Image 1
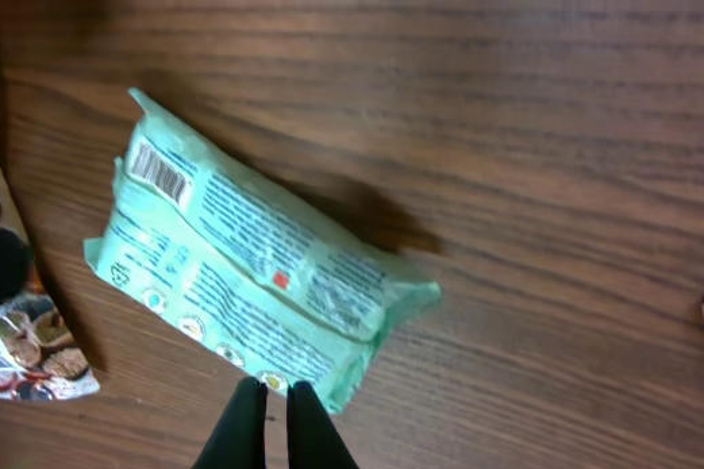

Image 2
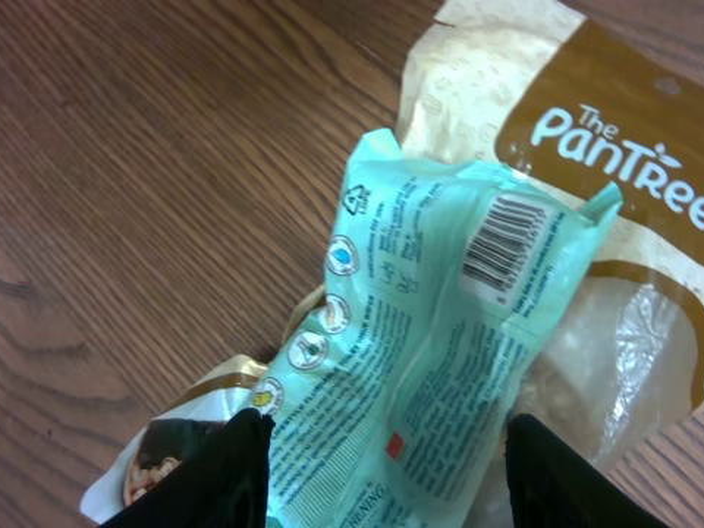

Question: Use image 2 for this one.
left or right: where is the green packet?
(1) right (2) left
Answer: (1) right

